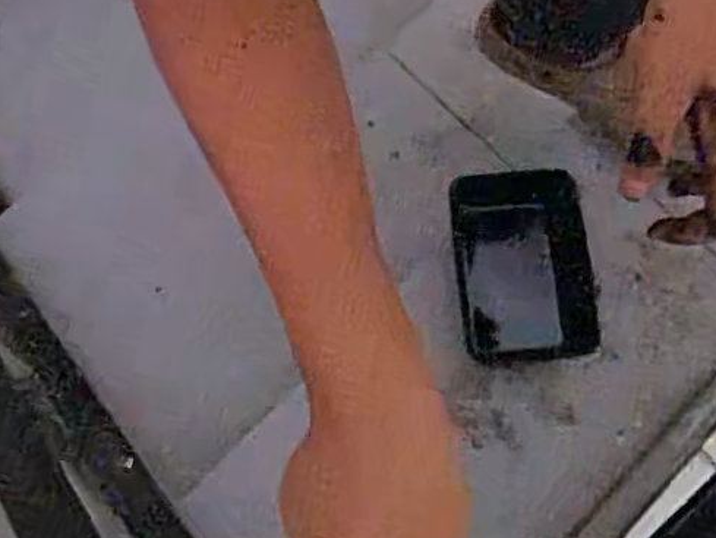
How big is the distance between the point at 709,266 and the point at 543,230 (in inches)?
6.26

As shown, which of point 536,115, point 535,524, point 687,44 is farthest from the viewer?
point 536,115

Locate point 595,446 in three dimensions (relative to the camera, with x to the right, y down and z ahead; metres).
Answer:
(0.218, 0.162, 0.764)

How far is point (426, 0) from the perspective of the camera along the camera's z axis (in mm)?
1046

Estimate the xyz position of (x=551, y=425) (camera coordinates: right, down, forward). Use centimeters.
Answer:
(17.9, 14.4, 76.7)

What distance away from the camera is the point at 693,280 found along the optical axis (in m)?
0.78

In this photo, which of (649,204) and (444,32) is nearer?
(649,204)

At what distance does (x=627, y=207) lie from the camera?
2.592ft

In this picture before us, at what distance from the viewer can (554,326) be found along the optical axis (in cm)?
77.5

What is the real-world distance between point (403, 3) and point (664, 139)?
0.74 meters

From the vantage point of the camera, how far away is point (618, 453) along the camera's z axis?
76.1cm

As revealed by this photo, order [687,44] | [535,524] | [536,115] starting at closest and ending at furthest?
[687,44] < [535,524] < [536,115]

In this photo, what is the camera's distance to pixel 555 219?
779mm

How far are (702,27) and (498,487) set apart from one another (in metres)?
0.51

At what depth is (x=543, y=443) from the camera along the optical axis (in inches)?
30.09

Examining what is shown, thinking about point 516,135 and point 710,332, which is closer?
point 710,332

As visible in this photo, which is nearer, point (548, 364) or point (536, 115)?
point (548, 364)

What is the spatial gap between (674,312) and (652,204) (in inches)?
4.14

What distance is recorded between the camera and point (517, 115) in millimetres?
1025

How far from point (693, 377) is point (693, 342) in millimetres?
33

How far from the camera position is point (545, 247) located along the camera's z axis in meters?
0.78

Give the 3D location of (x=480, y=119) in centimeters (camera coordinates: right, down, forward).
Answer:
(15.6, -18.8, 103.7)

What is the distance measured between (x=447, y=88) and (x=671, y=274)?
0.39m
